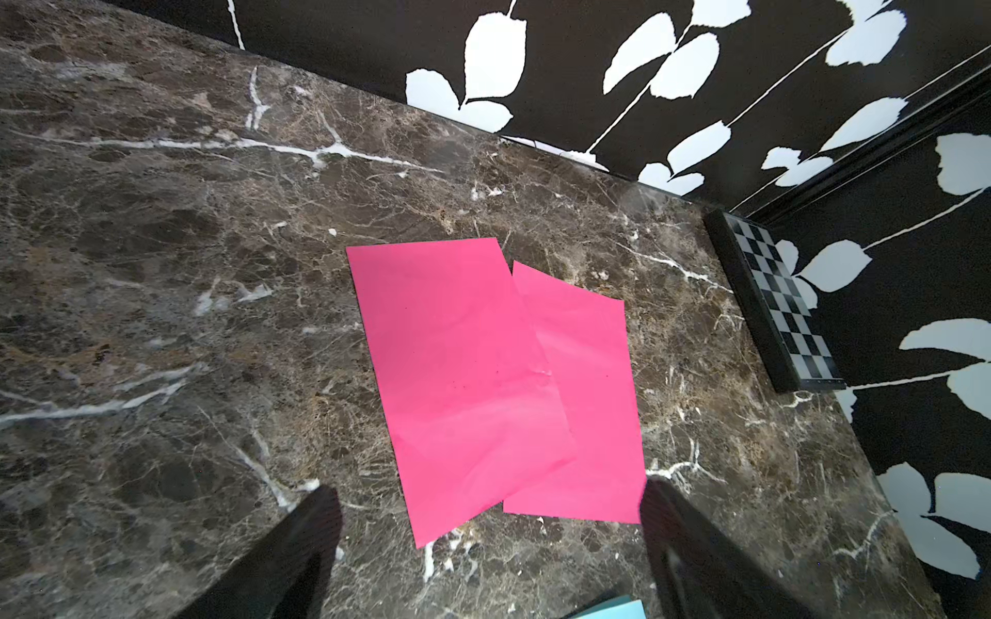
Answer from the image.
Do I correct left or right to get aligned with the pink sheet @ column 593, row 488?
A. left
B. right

B.

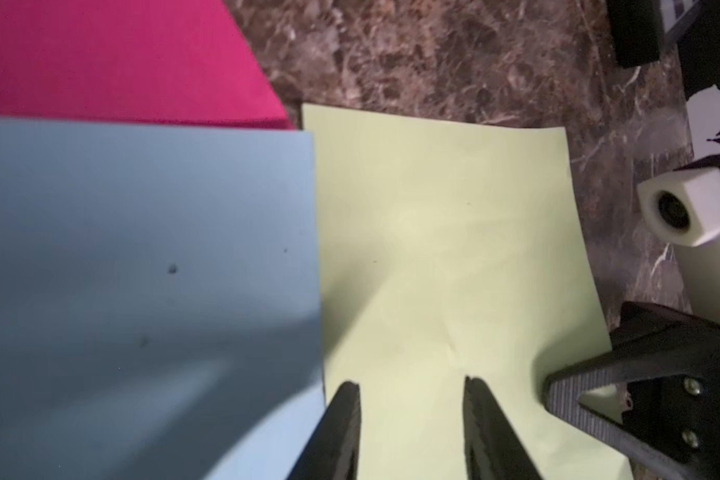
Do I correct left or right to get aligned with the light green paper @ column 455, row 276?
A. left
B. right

B.

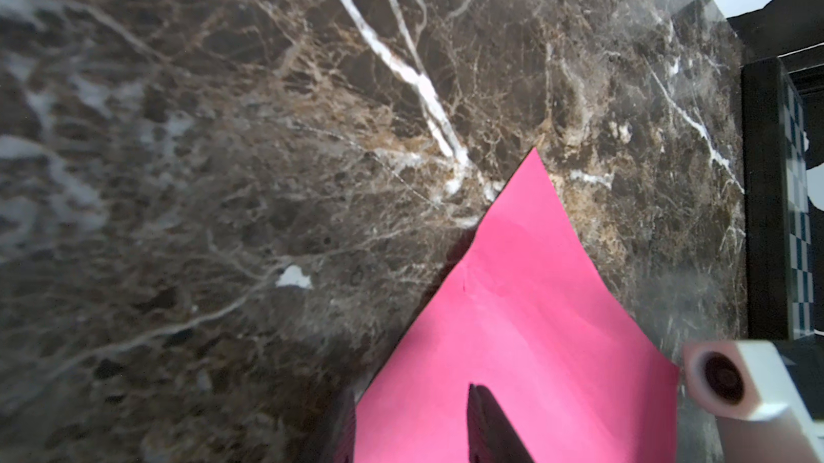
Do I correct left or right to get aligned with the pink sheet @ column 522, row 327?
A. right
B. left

A.

